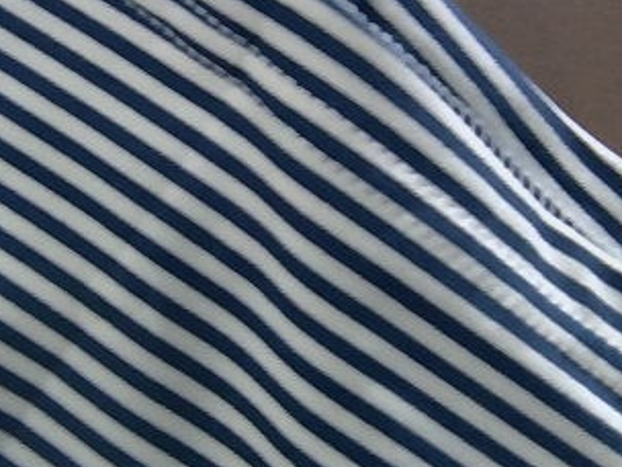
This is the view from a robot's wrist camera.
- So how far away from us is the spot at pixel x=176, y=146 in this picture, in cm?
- 16.3 cm
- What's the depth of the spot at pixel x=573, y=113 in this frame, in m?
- 0.170 m
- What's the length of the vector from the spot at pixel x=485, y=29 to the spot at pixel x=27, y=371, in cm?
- 10.0 cm
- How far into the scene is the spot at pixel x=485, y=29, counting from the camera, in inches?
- 6.7 in
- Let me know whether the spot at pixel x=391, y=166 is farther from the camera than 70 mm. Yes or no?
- Yes
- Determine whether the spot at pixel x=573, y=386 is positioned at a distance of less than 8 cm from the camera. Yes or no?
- No
